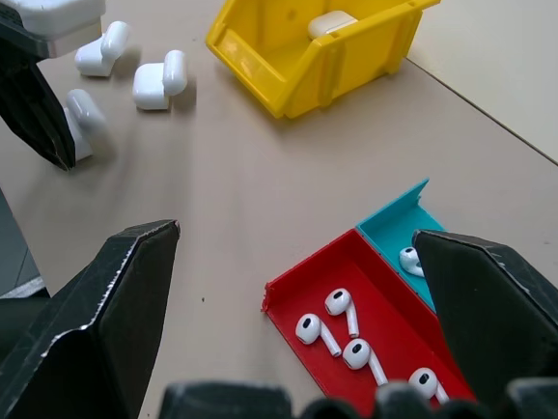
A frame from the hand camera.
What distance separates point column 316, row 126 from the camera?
34.1cm.
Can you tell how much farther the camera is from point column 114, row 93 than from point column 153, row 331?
28.1cm.
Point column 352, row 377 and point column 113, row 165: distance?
24.0cm.
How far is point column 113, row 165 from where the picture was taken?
30.8cm.
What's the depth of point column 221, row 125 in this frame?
33.8cm.
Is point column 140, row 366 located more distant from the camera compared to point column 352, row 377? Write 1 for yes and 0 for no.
0
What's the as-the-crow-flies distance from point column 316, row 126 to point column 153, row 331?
28.7cm.
